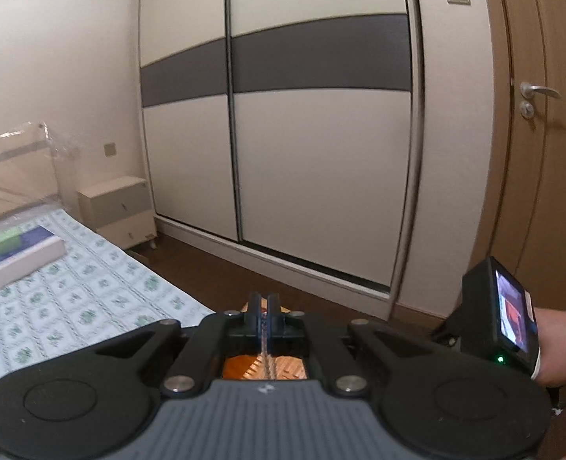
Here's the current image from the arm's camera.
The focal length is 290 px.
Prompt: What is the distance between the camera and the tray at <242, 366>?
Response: 35.1 centimetres.

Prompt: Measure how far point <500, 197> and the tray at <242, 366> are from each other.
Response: 95.8 centimetres.

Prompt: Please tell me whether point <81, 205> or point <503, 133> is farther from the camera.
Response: Point <81, 205>.

